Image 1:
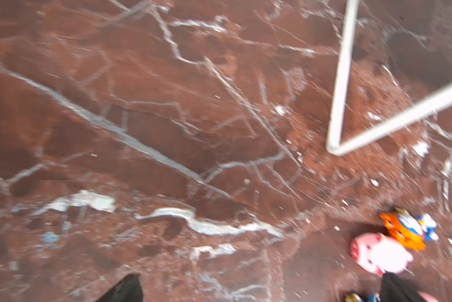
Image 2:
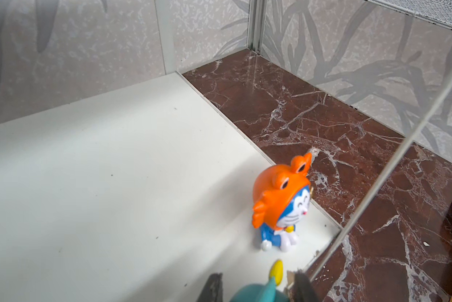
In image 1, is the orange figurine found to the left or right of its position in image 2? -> right
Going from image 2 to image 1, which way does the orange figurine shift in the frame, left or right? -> right
